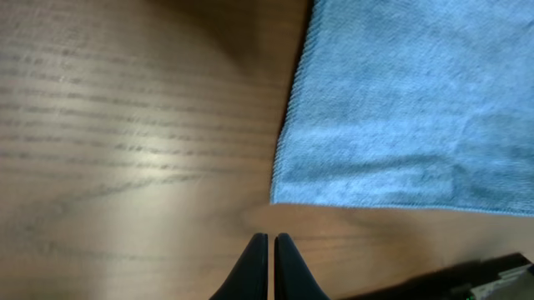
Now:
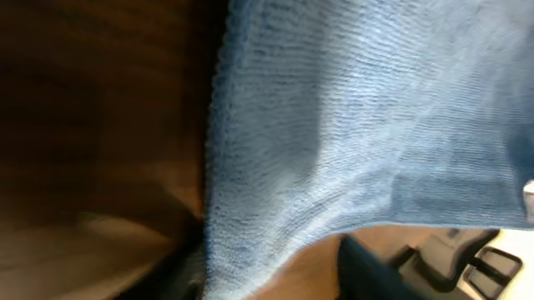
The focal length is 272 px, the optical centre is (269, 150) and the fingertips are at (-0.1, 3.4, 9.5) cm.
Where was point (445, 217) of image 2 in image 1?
[501, 206]
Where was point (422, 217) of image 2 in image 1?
[480, 205]
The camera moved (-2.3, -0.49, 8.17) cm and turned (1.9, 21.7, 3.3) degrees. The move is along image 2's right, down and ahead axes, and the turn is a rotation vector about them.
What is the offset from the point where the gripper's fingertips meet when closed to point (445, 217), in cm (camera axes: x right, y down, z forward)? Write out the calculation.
Match in image 1: (501, 206)
Lens distortion: small
With the camera's turn undone = (501, 206) rotated by (-1.9, -21.7, -3.3) degrees = (365, 195)
Disparity in x = 365 - 445 = -80 px
Pixels from centre = 365 - 269 = 96 px
Depth = (focal length × move right - pixels from centre × move ahead) / disparity = (272 × (-2.3) - 96 × 8.17) / (-80) = (-625.6 - 784.32) / (-80) = -1409.92 / (-80) = 17.6 cm
Right of the camera ≈ 11.6 cm
Down from the camera ≈ 4.4 cm
From the fingertips = (right, down, depth) - fingertips = (11.6, 4.4, 17.6) - (-0.1, 3.4, 9.5) = (11.7, 1.0, 8.1) cm
If I closed now, would that point be between the fingertips? no
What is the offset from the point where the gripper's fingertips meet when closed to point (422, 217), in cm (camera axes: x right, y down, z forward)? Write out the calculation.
Match in image 1: (480, 205)
Lens distortion: small
With the camera's turn undone = (480, 205) rotated by (-1.9, -21.7, -3.3) degrees = (351, 196)
Disparity in x = 351 - 422 = -71 px
Pixels from centre = 351 - 269 = 82 px
Depth = (focal length × move right - pixels from centre × move ahead) / disparity = (272 × (-2.3) - 82 × 8.17) / (-71) = (-625.6 - 669.94) / (-71) = -1295.54 / (-71) = 18.2 cm
Right of the camera = (x - centre x) × depth / focal length = (422 - 269) × 18.2 / 272 = 10.2 cm
Down from the camera = (y - centre y) × depth / focal length = (217 - 150) × 18.2 / 272 = 4.5 cm
From the fingertips = (right, down, depth) - fingertips = (10.2, 4.5, 18.2) - (-0.1, 3.4, 9.5) = (10.3, 1.1, 8.7) cm
If I closed now, would that point be between the fingertips? no
